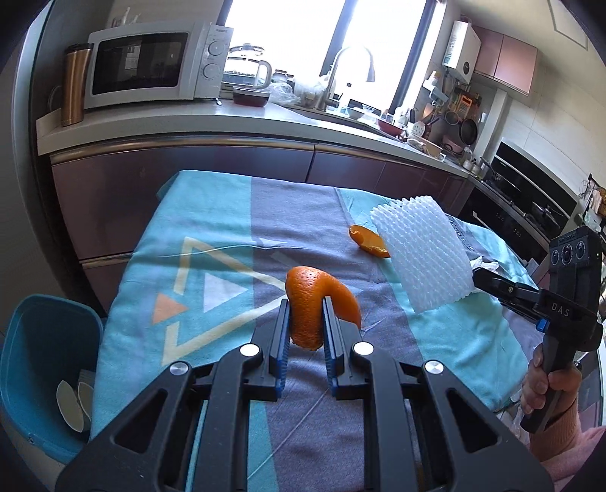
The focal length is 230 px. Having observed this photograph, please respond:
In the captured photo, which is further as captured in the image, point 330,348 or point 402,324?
point 402,324

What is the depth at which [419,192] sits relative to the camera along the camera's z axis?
1098mm

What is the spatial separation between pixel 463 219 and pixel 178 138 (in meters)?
1.762

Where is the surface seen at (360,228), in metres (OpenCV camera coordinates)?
(0.078, -0.023, 0.320)

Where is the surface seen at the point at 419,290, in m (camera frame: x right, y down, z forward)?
(0.101, 0.040, 0.186)

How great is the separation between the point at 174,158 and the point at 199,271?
1.234ft

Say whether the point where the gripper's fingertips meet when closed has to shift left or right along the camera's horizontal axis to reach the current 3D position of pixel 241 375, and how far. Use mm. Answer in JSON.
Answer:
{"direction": "left", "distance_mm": 20}

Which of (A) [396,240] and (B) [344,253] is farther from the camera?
(B) [344,253]

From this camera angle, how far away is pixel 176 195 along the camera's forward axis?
0.298 meters

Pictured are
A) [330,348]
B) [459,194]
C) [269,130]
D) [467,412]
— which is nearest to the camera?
[467,412]

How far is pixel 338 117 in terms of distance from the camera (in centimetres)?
111.3

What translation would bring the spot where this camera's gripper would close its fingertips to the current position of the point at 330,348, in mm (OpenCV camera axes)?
(9, 3, -51)

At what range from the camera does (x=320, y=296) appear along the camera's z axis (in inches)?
4.67

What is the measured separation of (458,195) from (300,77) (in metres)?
1.334

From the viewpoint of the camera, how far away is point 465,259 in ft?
0.583

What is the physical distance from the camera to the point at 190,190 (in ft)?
1.044

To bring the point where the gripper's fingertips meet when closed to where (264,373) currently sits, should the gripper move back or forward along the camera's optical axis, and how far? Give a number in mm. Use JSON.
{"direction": "back", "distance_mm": 60}

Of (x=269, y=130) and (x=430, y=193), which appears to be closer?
(x=269, y=130)

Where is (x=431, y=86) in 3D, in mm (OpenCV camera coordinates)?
(940, -1179, 1244)

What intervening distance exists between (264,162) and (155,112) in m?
0.317

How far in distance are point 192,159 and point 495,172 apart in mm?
1884

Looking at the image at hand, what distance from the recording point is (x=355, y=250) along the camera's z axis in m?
0.320

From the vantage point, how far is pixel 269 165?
0.594 m

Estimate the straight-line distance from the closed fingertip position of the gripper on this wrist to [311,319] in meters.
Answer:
0.021

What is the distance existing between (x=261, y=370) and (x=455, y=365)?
0.250 meters

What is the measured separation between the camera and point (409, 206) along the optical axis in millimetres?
218

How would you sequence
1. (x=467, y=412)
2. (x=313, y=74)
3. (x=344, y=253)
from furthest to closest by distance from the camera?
(x=313, y=74)
(x=344, y=253)
(x=467, y=412)
